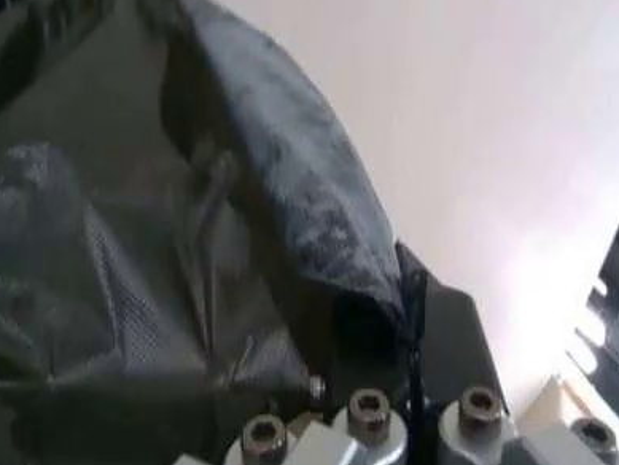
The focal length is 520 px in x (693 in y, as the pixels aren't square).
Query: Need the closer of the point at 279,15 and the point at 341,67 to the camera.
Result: Going with the point at 279,15.
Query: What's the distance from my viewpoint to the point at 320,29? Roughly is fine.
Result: About 53 centimetres.
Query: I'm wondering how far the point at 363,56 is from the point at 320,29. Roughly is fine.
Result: About 7 centimetres.
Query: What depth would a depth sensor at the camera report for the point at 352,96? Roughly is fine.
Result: About 61 centimetres from the camera.
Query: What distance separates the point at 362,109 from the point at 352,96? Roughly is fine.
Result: About 3 centimetres.
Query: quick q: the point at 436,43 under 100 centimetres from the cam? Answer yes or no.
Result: Yes
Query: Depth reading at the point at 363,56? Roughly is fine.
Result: It's 59 centimetres away.
